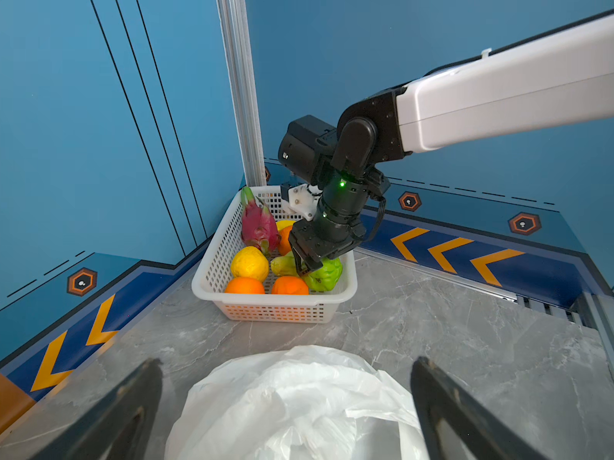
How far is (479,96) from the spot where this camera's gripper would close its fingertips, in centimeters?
22.3

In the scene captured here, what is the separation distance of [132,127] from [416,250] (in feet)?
2.09

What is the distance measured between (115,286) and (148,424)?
0.49 m

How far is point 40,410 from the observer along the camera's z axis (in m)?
0.36

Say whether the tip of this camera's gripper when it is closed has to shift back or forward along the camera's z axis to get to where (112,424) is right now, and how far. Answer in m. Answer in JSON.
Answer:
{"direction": "back", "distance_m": 0.031}

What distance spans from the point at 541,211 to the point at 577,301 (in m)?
0.19

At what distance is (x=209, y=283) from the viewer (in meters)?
0.43

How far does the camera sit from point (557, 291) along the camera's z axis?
0.54 metres

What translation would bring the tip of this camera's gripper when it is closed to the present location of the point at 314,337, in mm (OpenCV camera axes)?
(20, 124, 356)

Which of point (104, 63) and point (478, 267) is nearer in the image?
point (104, 63)

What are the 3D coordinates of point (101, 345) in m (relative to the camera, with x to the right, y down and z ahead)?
(-0.388, 0.203, 0.459)

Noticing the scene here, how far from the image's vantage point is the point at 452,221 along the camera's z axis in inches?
22.26

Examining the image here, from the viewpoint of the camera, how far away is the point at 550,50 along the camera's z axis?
173 mm

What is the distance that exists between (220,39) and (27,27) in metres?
0.34

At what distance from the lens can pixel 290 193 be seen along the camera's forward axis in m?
0.43

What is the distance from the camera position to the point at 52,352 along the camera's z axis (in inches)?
15.40

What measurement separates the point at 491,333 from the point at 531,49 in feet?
1.36

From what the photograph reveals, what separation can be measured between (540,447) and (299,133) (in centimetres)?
45.8

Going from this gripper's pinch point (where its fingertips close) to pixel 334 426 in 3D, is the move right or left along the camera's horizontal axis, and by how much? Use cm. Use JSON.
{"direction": "right", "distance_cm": 3.1}

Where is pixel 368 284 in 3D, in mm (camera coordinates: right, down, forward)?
(123, 104, 540)

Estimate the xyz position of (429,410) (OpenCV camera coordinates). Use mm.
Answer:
(41, 56, 91)

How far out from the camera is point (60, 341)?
39.8cm

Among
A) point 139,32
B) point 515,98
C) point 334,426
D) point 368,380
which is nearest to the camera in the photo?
point 515,98

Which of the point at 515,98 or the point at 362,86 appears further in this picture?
the point at 362,86

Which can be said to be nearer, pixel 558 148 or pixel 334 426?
pixel 334 426

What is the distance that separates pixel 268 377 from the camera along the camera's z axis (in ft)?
0.79

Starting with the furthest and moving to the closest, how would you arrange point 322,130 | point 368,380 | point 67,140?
point 67,140 > point 322,130 > point 368,380
